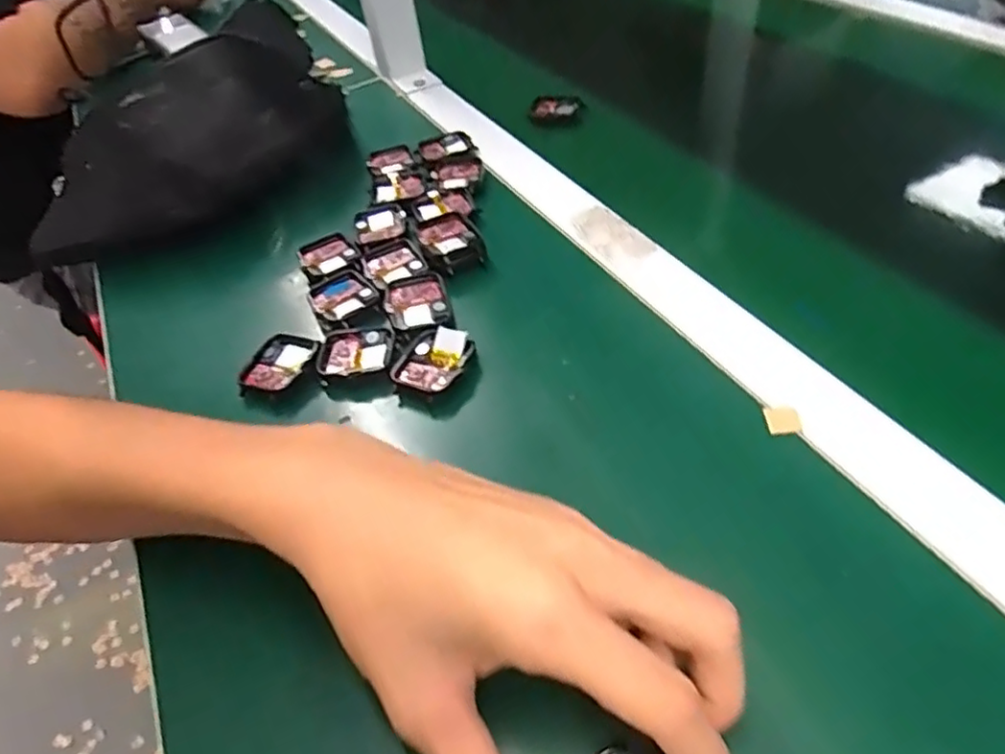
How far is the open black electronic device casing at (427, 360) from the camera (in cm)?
35.6
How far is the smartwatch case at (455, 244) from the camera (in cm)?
42.3
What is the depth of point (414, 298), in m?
0.39
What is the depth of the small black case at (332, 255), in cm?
43.8
